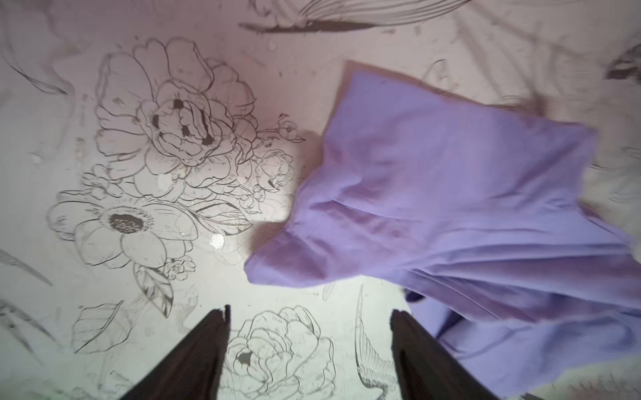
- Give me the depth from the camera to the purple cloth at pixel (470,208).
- Roughly 176mm.
